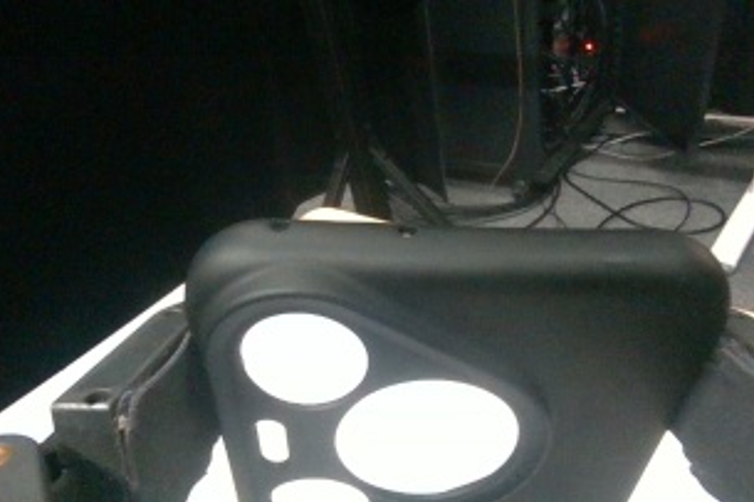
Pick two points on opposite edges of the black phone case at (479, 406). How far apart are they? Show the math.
Physical size: about 7.0 cm
Edge pixels: (218, 406), (678, 406)
Apparent size = 678 - 218 = 460 px
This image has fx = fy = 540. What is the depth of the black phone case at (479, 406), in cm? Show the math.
Depth = focal length * physical size / apparent size = 540 * 7.0 / 460 = 8.2 cm
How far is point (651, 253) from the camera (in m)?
0.073
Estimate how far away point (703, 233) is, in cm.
143.6
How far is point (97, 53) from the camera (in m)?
0.994
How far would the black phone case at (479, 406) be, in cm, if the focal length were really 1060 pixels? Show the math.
Depth = focal length * physical size / apparent size = 1060 * 7.0 / 460 = 16.1 cm
